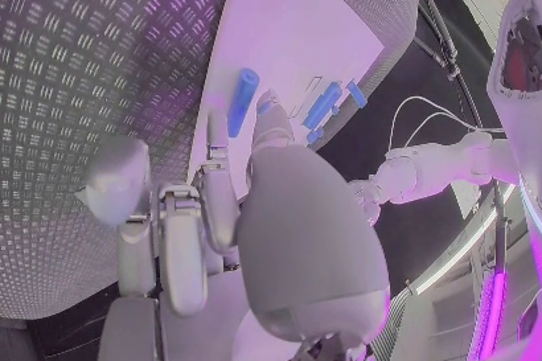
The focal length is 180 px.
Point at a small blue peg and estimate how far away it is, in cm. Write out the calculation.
Position in the image: (243, 102)
Endpoints: (232, 138), (250, 70)
Size in the image = √((250 - 232)² + (138 - 70)²) = 70 px
Physical size ≈ 5.0 cm
Distance from the camera = focal length × physical size / size in the image = 180 × 5.0 / 70 = 12.9 cm
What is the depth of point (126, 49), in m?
0.066
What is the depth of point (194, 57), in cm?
9.7
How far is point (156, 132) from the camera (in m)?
0.119
